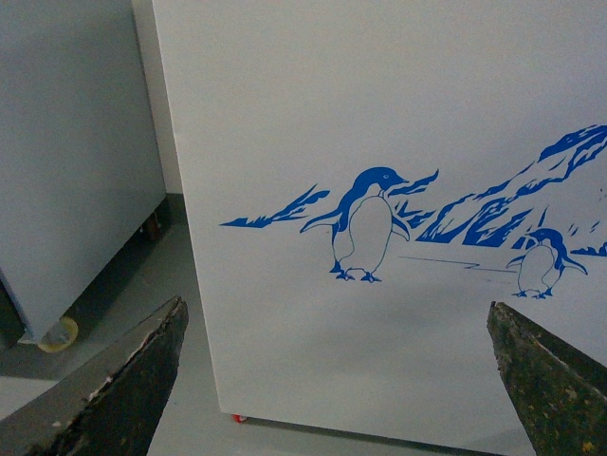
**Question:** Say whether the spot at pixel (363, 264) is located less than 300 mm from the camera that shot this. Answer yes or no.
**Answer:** No

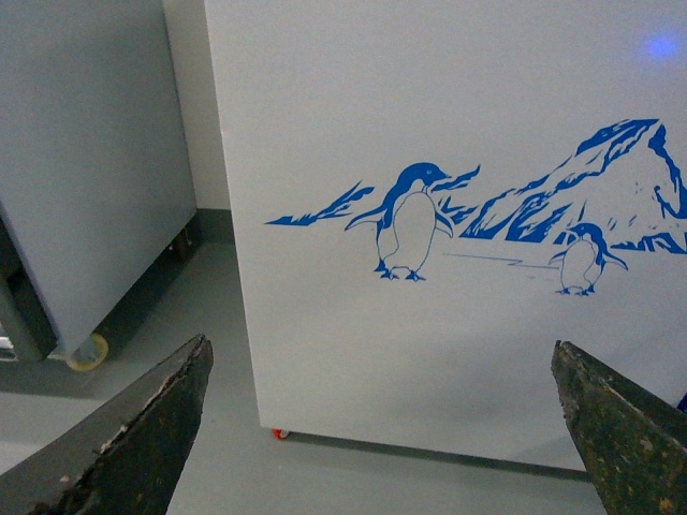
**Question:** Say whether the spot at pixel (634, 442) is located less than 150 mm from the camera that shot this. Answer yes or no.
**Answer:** Yes

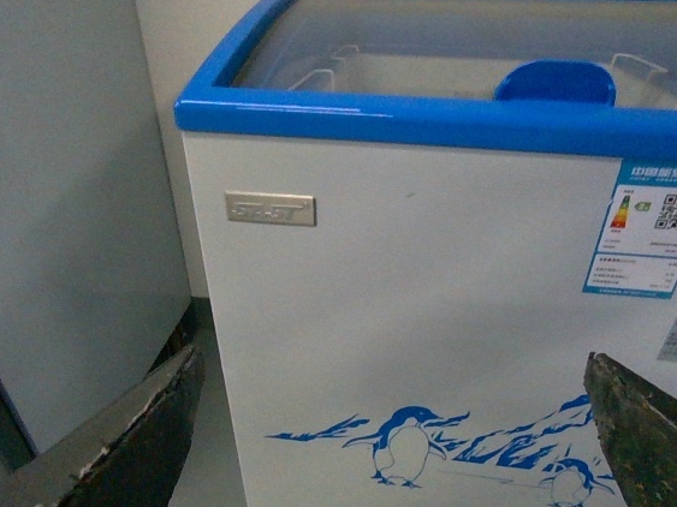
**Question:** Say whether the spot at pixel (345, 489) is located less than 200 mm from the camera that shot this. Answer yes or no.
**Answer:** No

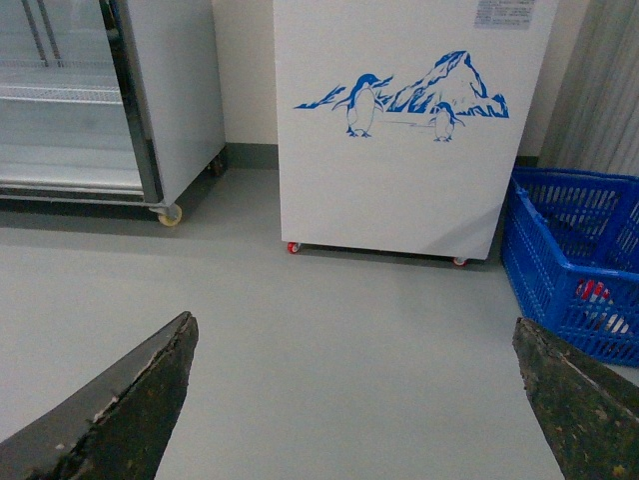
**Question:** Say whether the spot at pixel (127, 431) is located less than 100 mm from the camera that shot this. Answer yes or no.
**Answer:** Yes

